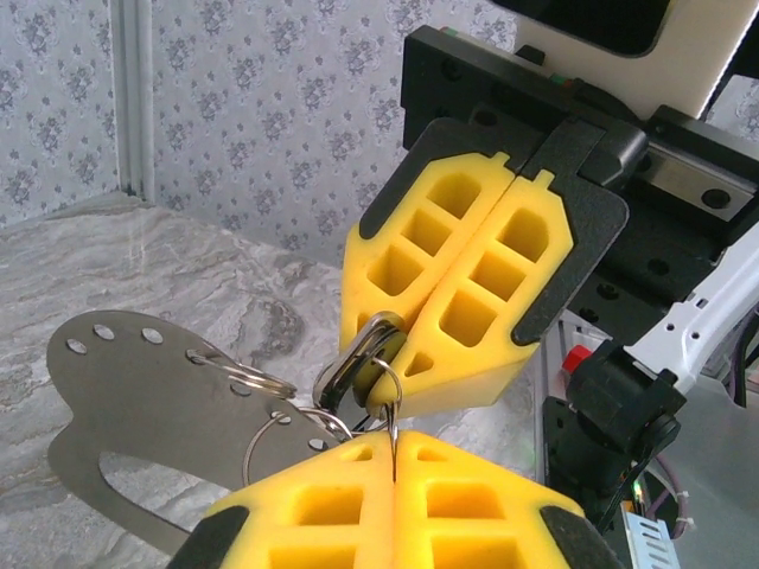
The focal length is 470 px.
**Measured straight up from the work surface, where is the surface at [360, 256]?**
12 inches.

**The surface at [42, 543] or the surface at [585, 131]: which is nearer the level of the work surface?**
The surface at [42, 543].

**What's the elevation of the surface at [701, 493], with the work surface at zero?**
0 inches.

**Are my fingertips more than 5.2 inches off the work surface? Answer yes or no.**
Yes.

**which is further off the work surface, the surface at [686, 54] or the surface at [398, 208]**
The surface at [686, 54].

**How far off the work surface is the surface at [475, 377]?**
11 inches.

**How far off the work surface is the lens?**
14 inches.

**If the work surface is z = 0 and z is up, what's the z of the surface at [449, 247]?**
12 inches.

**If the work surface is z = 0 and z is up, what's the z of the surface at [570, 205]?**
13 inches.

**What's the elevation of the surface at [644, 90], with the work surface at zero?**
14 inches.

